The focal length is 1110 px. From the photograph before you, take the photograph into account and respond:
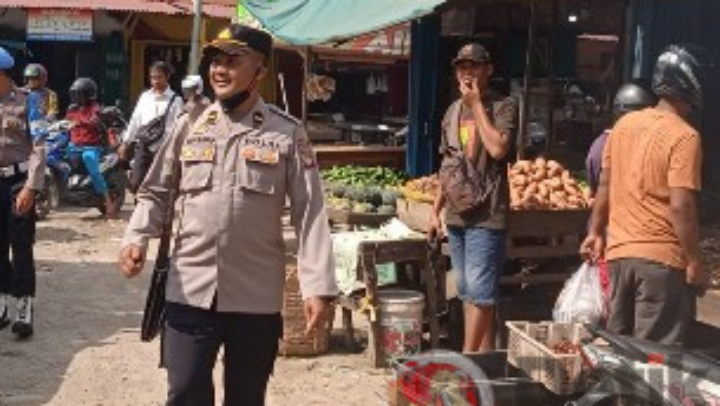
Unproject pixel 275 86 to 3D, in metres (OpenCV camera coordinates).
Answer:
(-1.58, -2.18, 20.48)

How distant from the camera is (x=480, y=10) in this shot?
1106 centimetres

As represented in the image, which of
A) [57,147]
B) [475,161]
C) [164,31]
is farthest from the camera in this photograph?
[164,31]

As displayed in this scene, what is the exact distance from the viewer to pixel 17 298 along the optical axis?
7457 millimetres

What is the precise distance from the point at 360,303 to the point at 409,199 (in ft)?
2.92

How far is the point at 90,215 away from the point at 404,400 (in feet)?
31.8

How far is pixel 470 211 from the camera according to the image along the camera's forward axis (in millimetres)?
5859

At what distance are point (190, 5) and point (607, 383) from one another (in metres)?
18.8

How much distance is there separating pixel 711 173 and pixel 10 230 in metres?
4.66

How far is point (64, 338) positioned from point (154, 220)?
3481mm

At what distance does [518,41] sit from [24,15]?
11542 mm

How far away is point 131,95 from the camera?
21655 mm

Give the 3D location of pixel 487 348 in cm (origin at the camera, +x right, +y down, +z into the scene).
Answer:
(70, 80, 619)

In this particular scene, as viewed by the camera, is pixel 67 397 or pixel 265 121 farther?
pixel 67 397

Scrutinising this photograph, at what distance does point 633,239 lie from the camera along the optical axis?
4.89 m

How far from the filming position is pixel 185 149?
431 centimetres

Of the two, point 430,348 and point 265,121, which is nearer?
point 265,121

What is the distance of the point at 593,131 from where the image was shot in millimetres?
10619

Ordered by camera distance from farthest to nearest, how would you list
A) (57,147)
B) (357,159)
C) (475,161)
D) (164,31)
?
(164,31) > (57,147) > (357,159) > (475,161)

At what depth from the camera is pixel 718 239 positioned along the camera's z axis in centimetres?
627

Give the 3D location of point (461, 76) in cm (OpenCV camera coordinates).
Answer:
(53, -66, 576)

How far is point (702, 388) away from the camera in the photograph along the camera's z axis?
13.5 feet

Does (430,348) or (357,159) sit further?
(357,159)
